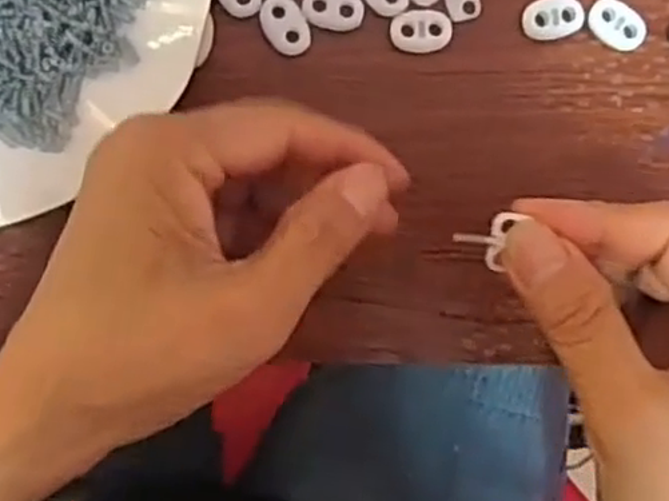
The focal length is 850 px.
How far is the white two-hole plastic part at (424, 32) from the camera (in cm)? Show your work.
Opposite edges: (389, 32), (453, 32)
Actual size ≈ 2.4 cm
Size in the image = 453 - 389 = 64 px
Depth = focal length * actual size / size in the image = 850 * 2.4 / 64 = 31.9 cm
